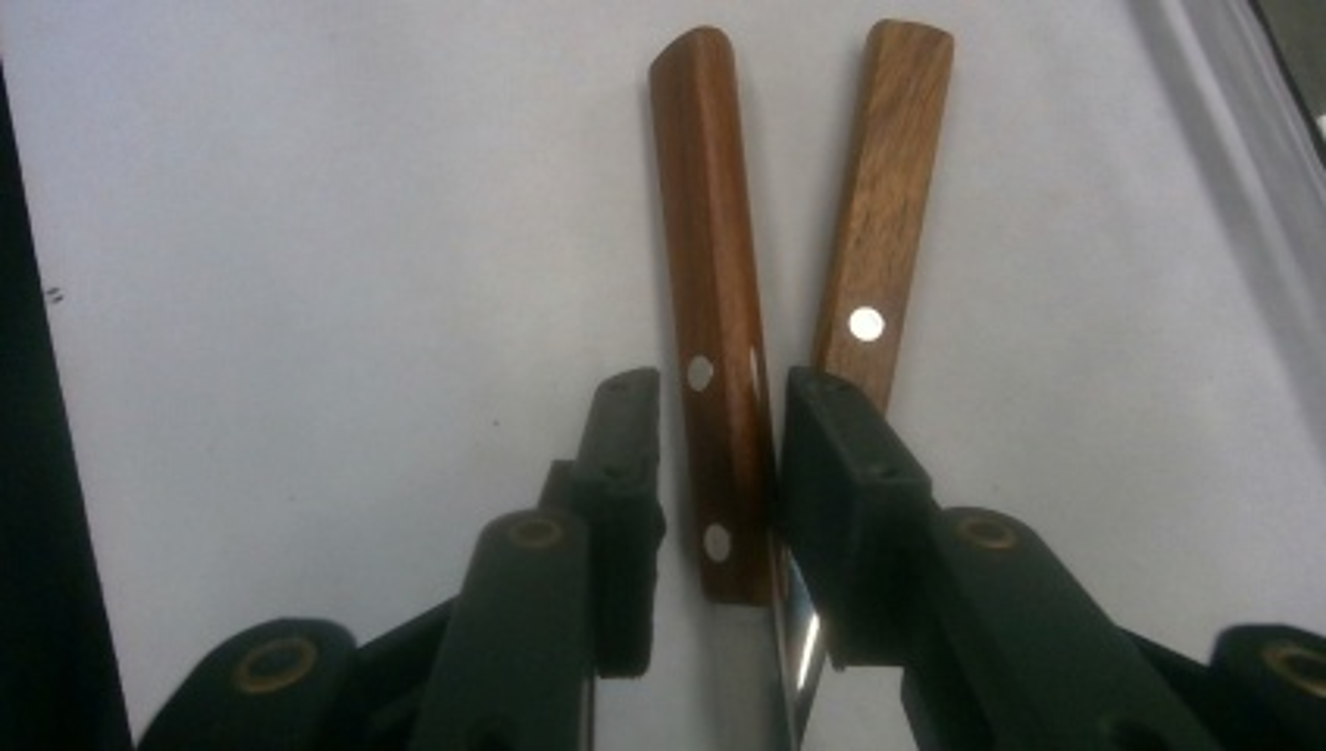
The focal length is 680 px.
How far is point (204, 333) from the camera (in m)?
0.12
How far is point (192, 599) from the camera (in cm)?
11.5
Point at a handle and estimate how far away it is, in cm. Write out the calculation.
Position in the image: (692, 70)
Opposite edges: (676, 321), (757, 313)
Apparent size = √((757 − 676)² + (321 − 313)²) = 81 px
Actual size ≈ 1.4 cm
Distance from the camera = focal length × actual size ÷ apparent size = 680 × 1.4 ÷ 81 = 11.8 cm
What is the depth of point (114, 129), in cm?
12.5
